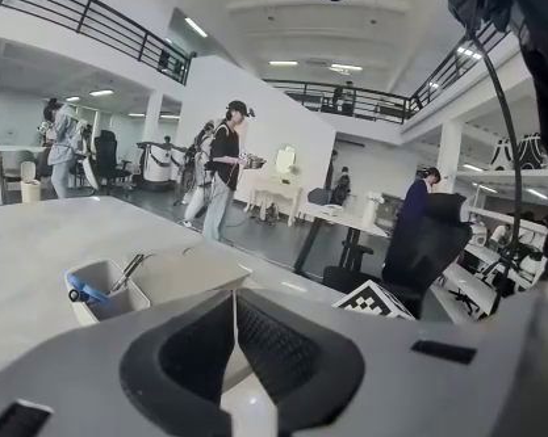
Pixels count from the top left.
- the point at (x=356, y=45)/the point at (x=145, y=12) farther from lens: the point at (x=356, y=45)
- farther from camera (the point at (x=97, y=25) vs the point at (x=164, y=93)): the point at (x=164, y=93)
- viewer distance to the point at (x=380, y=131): 4.5m
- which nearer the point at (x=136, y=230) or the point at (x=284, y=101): the point at (x=136, y=230)
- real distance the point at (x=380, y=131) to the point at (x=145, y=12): 6.2m
